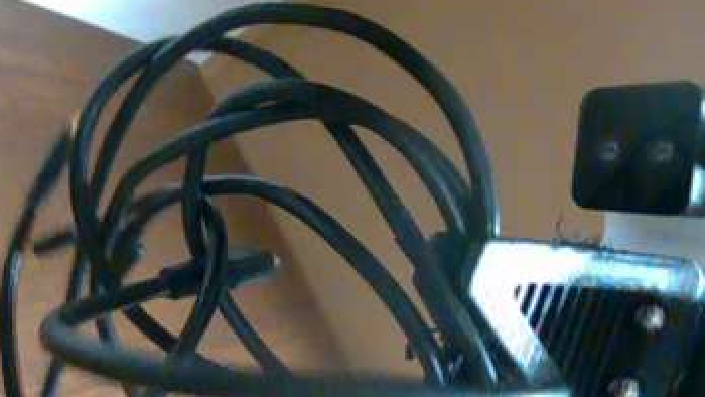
Q1. Distance of the spot at pixel 15,117 from the lens? [cm] A rough figure will do. Say it as you would aloud.
A1. fifty-nine centimetres

Q2. When you look at this picture and think about how far things are from the camera, which would you say is nearer, the spot at pixel 625,214 or the spot at pixel 289,125?
A2. the spot at pixel 625,214

Q3. what is distance of the spot at pixel 577,269 to the camera
[cm] A rough figure will do. Say it as you would aloud.
A3. sixteen centimetres

Q4. Estimate the true distance between the spot at pixel 625,214 and the spot at pixel 393,11. [cm] A rough figure will do. Say it as you would aloud.
A4. seventy-six centimetres

Q5. What depth would a depth sensor at the camera report for the spot at pixel 31,35? [cm] A rough figure will do. Say it as you would aloud.
A5. sixty-eight centimetres

Q6. Tell me which of the spot at pixel 669,75 and the spot at pixel 393,11 sits nearer to the lens.
A6. the spot at pixel 669,75

Q7. Distance of the spot at pixel 31,35 relative to the spot at pixel 15,117? [cm] A rough figure will do. Say it as you would aloud.
A7. fourteen centimetres

Q8. Tell me how far it is between the spot at pixel 577,269 and the spot at pixel 669,75. [cm] A rough figure will do. Say it as you would aloud.
A8. seventy-three centimetres

